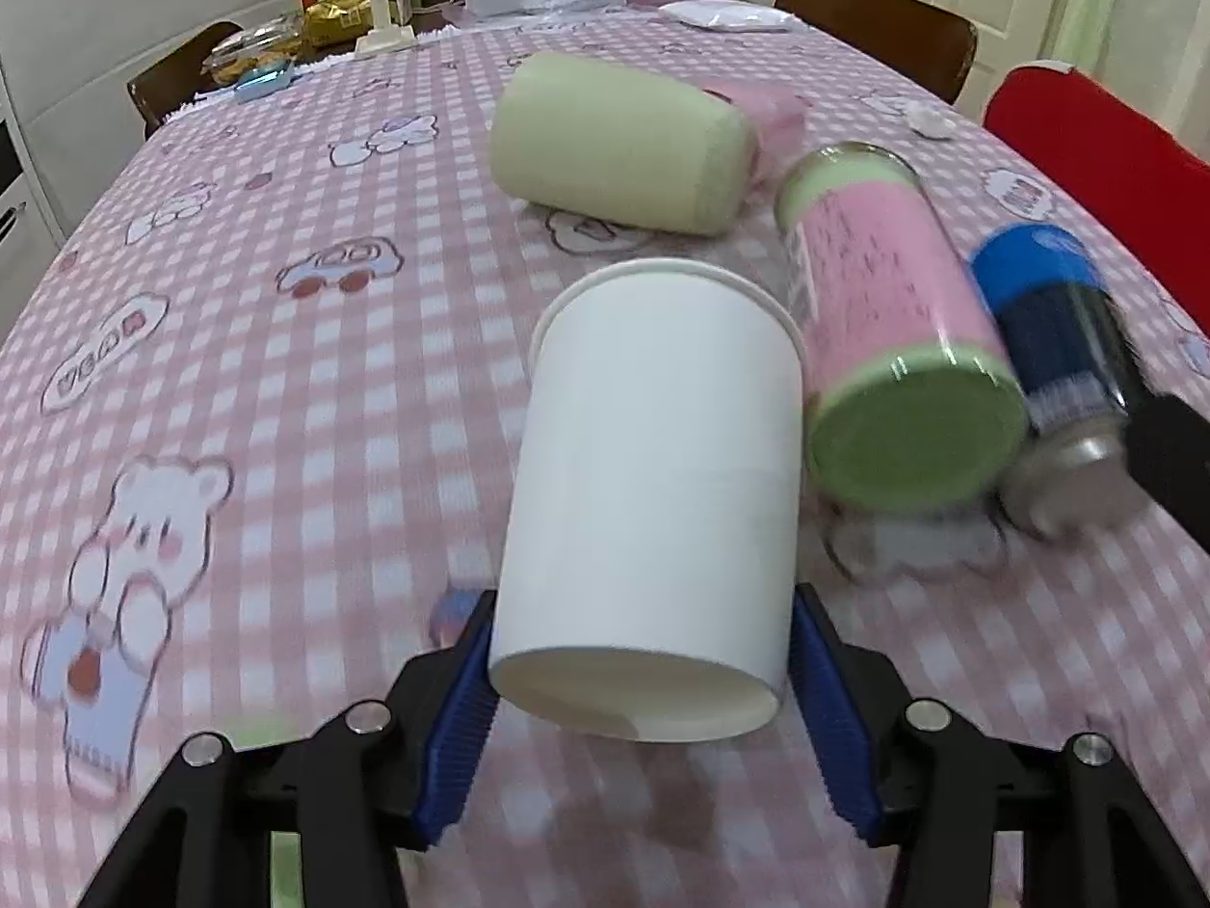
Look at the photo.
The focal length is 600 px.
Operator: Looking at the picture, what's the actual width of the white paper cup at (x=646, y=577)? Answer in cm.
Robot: Approx. 5.3 cm
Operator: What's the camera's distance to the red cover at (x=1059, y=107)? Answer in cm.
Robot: Approx. 46.5 cm
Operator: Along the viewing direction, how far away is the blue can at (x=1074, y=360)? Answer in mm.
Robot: Approx. 144 mm
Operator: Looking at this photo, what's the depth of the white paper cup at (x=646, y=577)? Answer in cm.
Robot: Approx. 8.7 cm
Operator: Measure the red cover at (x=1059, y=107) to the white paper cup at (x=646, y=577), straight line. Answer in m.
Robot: Approx. 0.728 m
